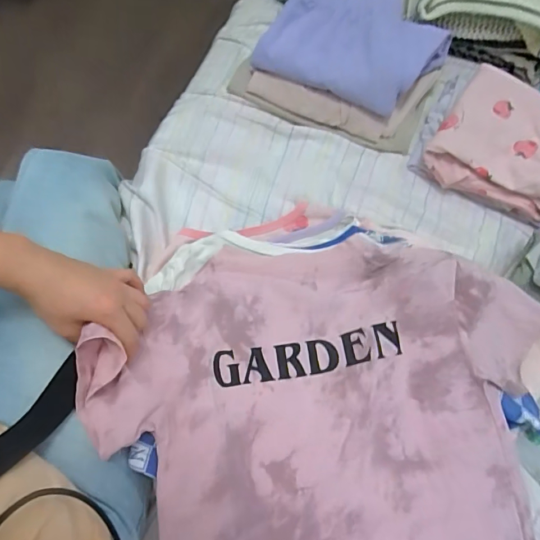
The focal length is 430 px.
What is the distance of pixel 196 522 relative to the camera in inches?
15.29

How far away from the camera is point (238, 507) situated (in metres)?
0.405

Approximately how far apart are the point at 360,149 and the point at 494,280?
239mm

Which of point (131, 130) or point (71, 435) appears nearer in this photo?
point (71, 435)

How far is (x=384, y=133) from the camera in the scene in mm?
604

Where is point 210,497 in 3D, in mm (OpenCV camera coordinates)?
(-58, 221, 394)

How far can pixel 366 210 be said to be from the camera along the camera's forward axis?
59.0cm

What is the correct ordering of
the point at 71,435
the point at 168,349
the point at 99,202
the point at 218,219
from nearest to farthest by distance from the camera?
the point at 71,435
the point at 168,349
the point at 99,202
the point at 218,219

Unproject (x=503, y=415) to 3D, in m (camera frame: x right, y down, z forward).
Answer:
(0.253, 0.161, 0.485)

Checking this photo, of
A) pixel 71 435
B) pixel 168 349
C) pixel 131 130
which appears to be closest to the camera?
pixel 71 435

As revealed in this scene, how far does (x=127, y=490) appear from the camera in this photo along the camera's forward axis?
376 mm

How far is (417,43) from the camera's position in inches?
22.93

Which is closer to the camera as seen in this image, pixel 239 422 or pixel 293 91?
pixel 239 422

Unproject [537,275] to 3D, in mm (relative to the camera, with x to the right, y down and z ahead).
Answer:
(291, 9, 508)

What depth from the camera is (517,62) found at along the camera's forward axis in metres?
0.648

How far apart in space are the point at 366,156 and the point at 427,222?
12.0 cm

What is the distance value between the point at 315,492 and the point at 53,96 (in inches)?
51.86

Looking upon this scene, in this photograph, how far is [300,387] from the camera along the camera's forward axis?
476mm

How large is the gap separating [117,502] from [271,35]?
58.2cm

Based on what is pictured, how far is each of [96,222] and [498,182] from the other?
0.490 m

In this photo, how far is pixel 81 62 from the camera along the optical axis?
1.220 metres

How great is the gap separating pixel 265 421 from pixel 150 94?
46.28 inches

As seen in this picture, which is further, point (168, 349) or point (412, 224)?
point (412, 224)
